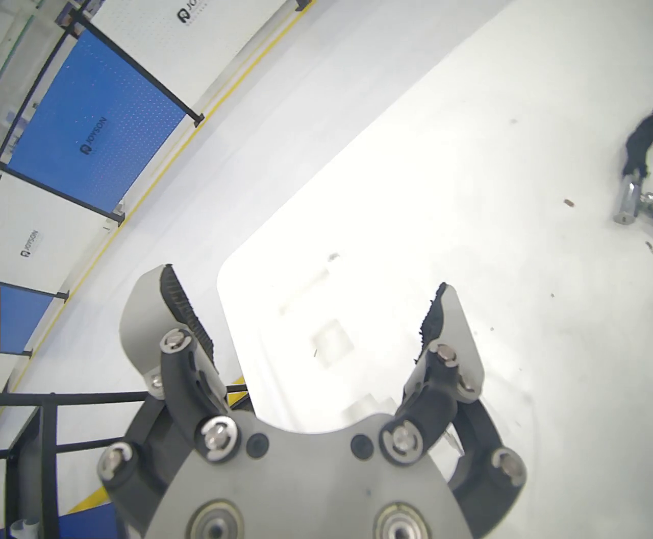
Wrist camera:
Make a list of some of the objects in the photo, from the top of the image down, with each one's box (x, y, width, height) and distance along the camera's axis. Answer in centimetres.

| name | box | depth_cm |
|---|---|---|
| white partition panel | [93, 0, 192, 106] | 189.8 |
| blue partition panel | [10, 31, 174, 181] | 197.5 |
| silver metal part | [404, 285, 80, 118] | 9.5 |
| silver metal part | [159, 328, 33, 26] | 8.5 |
| silver metal part | [145, 411, 327, 128] | 5.1 |
| silver metal part | [200, 416, 38, 45] | 5.8 |
| silver metal part | [382, 421, 41, 43] | 5.7 |
| silver metal part | [97, 442, 36, 39] | 6.1 |
| silver metal part | [491, 448, 35, 39] | 6.4 |
| silver metal part | [188, 501, 55, 38] | 4.6 |
| silver metal part | [374, 503, 55, 36] | 4.6 |

